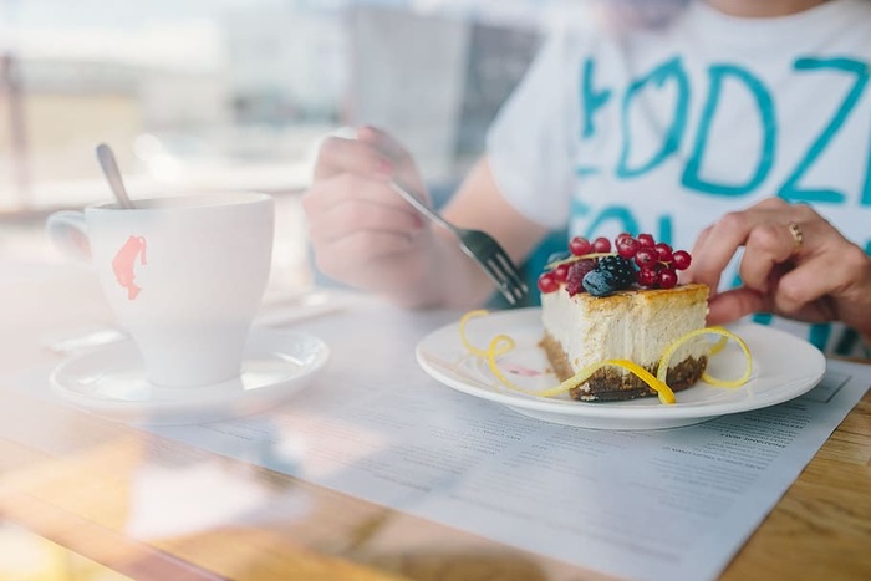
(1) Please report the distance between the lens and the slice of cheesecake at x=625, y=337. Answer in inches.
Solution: 23.8 inches.
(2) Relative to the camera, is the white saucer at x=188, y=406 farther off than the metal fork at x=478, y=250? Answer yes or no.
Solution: No.
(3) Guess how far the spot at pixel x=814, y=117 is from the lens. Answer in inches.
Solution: 37.7 inches.
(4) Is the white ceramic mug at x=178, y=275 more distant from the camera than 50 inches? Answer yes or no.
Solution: No.
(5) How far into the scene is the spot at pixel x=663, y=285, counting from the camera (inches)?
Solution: 24.4 inches.
